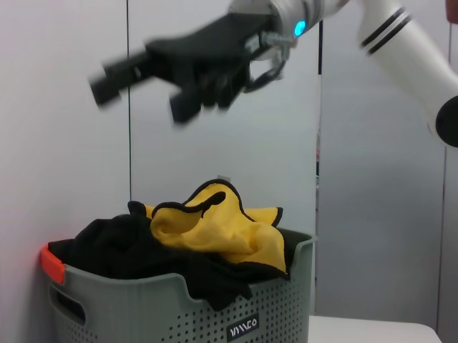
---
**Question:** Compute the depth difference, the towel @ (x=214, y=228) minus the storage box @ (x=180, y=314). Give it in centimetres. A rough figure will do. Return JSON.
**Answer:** {"answer_cm": 11}

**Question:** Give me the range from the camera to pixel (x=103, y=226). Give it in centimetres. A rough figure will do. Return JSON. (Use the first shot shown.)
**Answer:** {"answer_cm": 61}

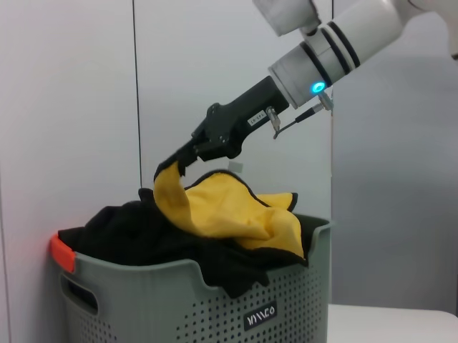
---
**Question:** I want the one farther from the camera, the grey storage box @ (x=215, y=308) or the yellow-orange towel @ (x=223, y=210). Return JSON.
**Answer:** {"answer": "yellow-orange towel"}

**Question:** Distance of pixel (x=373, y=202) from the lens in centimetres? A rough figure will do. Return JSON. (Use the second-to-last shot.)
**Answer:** {"answer_cm": 149}

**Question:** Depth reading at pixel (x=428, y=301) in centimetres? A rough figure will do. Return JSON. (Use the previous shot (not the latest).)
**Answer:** {"answer_cm": 153}

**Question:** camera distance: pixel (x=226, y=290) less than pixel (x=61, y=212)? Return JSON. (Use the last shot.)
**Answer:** {"answer": true}

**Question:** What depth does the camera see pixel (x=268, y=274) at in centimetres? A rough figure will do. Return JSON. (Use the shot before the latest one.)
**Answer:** {"answer_cm": 57}

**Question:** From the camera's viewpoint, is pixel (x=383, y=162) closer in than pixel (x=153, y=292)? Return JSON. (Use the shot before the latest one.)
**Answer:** {"answer": false}

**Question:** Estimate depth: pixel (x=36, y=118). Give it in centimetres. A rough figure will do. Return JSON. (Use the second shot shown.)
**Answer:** {"answer_cm": 57}

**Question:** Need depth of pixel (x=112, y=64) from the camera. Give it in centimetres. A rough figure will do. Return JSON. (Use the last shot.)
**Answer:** {"answer_cm": 77}

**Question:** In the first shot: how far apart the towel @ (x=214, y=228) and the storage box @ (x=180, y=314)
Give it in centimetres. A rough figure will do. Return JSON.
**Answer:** {"answer_cm": 15}

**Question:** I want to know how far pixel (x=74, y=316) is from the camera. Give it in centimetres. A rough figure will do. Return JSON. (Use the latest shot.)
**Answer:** {"answer_cm": 54}

